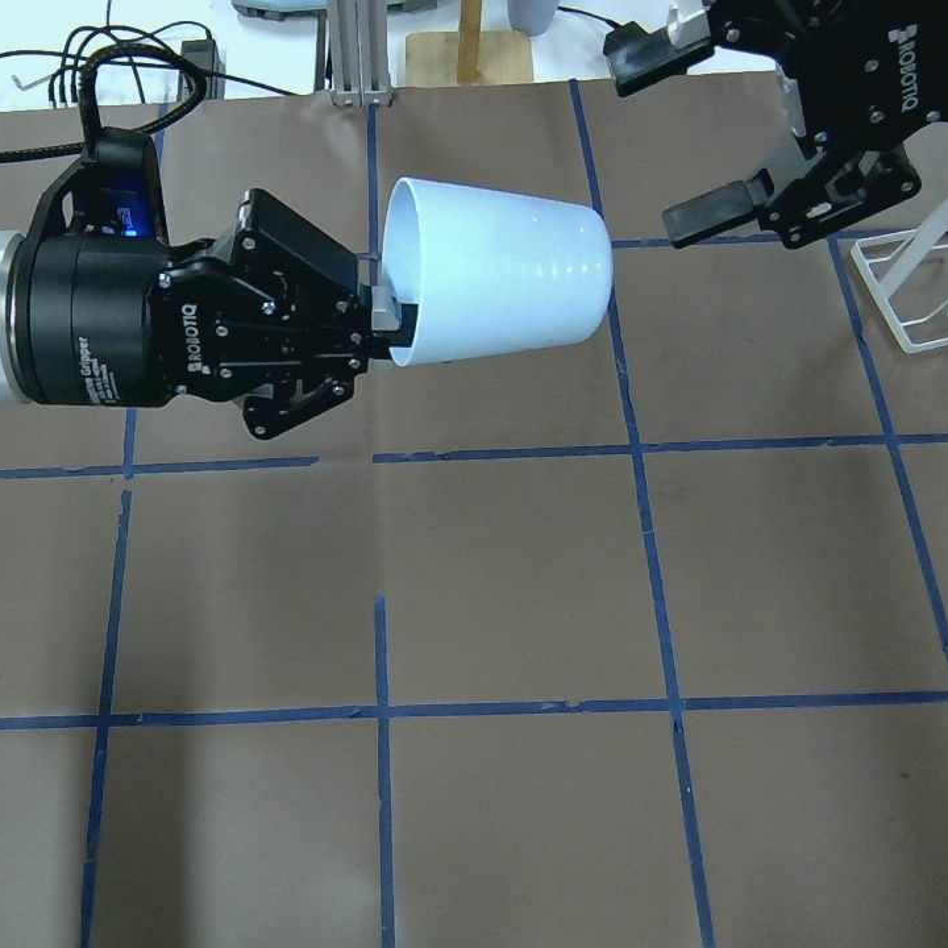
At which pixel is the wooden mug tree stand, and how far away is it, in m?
(472, 54), 1.146 m
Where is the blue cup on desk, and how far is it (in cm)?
(529, 17), 117.9 cm
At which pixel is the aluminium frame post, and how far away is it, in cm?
(360, 29), 97.3 cm
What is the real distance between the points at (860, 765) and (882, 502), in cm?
24.0
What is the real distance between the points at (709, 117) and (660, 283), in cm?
23.9
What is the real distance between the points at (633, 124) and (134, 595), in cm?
74.7
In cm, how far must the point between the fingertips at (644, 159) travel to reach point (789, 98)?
6.1
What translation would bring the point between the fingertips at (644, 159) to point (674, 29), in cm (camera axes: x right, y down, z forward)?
-0.5, -3.2, -5.2
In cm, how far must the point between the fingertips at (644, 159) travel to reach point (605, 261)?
6.3
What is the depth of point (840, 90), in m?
0.36
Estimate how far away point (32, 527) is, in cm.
87.3
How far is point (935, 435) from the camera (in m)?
0.86
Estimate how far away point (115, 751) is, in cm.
78.4
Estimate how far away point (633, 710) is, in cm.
77.4
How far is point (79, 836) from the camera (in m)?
0.76
